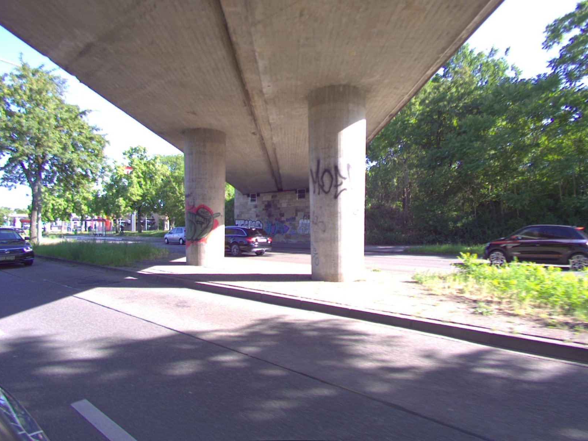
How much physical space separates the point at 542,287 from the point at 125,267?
1121 cm

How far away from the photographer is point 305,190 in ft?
102

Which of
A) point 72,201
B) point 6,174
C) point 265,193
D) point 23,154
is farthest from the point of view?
point 72,201

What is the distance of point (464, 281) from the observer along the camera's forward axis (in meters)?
7.25

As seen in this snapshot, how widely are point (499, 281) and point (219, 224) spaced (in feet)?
26.8

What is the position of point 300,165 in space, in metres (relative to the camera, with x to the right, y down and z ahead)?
(0.35, -2.77, 19.16)

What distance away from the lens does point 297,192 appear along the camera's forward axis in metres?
33.2

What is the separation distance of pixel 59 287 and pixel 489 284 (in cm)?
959

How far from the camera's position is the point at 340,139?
8128 mm

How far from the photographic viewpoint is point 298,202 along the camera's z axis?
30.7 m

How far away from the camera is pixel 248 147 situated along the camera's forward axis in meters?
14.5

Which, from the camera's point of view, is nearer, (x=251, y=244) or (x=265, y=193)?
(x=251, y=244)

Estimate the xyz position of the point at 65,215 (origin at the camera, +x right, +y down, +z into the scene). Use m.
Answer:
(-43.78, -1.02, 70.72)

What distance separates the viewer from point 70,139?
23243 millimetres

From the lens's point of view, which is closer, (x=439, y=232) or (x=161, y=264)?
(x=161, y=264)

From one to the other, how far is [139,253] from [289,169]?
9.10m

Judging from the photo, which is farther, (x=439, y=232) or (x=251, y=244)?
(x=439, y=232)

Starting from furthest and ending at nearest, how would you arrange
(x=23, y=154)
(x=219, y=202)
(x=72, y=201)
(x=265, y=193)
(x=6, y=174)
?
(x=72, y=201)
(x=265, y=193)
(x=6, y=174)
(x=23, y=154)
(x=219, y=202)

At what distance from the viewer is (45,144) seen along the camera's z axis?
68.6 ft

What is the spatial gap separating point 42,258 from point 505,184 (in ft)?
96.5

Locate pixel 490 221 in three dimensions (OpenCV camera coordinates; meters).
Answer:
(13.27, 0.04, 24.70)

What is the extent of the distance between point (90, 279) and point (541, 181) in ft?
89.5

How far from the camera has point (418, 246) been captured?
70.7ft
